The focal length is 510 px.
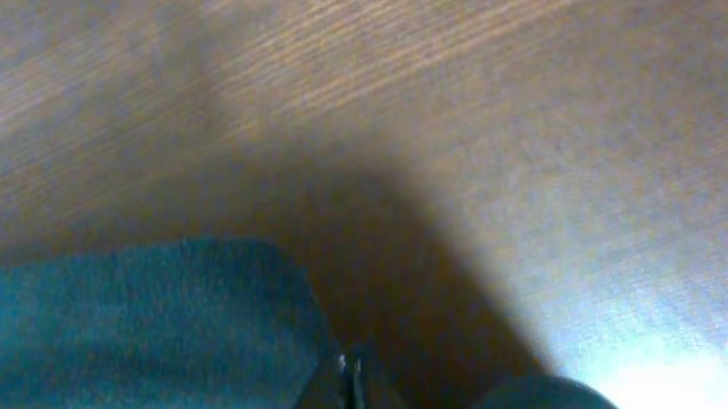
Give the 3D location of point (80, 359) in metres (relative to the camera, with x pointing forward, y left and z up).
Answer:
(0.202, 0.115, -0.063)

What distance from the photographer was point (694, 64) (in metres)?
0.178

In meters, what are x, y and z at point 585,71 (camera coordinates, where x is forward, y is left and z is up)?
(0.181, -0.079, 0.048)

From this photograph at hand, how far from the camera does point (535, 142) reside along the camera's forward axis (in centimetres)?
18.5

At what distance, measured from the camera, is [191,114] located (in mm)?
197

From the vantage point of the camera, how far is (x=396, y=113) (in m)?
0.189

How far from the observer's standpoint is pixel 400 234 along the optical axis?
19.2cm

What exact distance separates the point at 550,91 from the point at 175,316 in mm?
165

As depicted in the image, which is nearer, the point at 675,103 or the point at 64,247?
the point at 675,103

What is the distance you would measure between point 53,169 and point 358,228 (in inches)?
5.07

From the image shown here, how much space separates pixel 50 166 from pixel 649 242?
234 millimetres

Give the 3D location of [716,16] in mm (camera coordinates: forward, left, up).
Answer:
(176, -121, 65)

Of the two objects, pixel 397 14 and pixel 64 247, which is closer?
pixel 397 14

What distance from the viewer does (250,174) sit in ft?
0.644

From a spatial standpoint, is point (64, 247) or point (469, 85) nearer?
point (469, 85)

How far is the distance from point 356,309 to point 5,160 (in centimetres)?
15.9

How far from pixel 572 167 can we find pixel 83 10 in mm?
199

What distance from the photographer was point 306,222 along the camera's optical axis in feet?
0.640

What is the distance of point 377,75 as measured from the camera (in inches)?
7.43

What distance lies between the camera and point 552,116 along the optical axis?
184 millimetres

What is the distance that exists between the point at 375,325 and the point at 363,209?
0.045m
